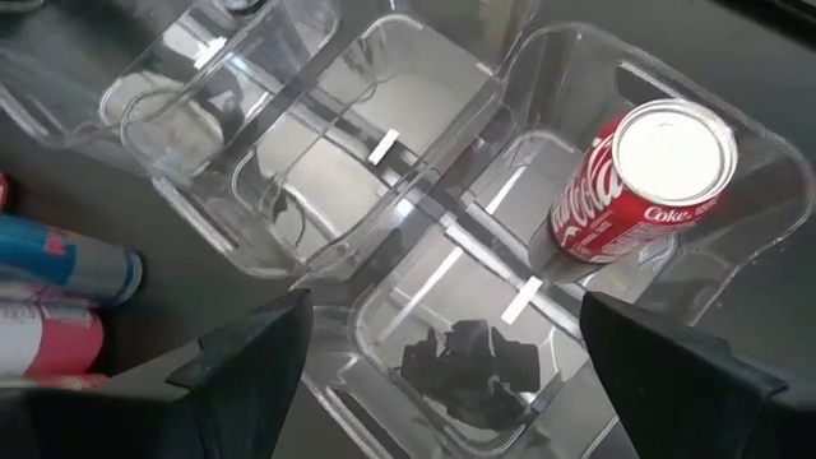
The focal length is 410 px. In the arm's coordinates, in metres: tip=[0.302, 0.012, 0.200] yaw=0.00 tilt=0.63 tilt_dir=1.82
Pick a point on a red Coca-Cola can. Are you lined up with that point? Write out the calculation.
Red Coca-Cola can: at (644, 179)
Spot straight below the gripper: (473, 323)
Offset right in the picture: about 0.087 m
Offset up in the picture: about 0.063 m
Picture right, in the arm's axes = (cos(yaw), sin(yaw)) = (cos(0.00), sin(0.00)) = (1.000, 0.000)
Picture up, in the arm's axes = (-sin(yaw), cos(yaw)) = (0.000, 1.000)
Move = offset right * picture right + offset up * picture up = 0.087 * (1.000, 0.000) + 0.063 * (0.000, 1.000) = (0.087, 0.063) m
Goal = tip + move = (0.302, 0.012) + (0.087, 0.063) = (0.389, 0.075) m
Distance to move = sqrt(0.087^2 + 0.063^2) = 0.107 m
Lined up (within 0.02 m)? 0.107 >= 0.02, so no
